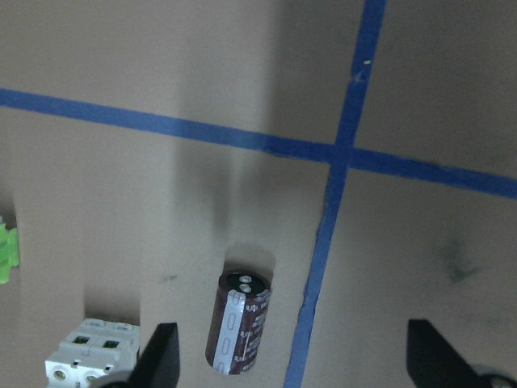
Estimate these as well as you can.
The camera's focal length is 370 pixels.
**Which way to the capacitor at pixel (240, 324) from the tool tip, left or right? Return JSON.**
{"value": "left"}

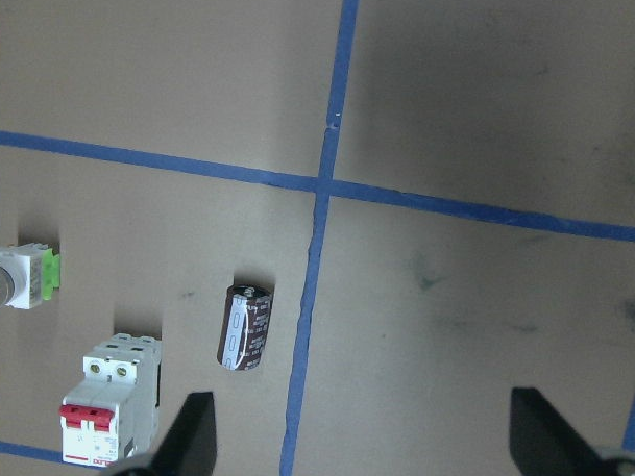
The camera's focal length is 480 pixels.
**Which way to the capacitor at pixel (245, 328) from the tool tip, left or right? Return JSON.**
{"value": "left"}

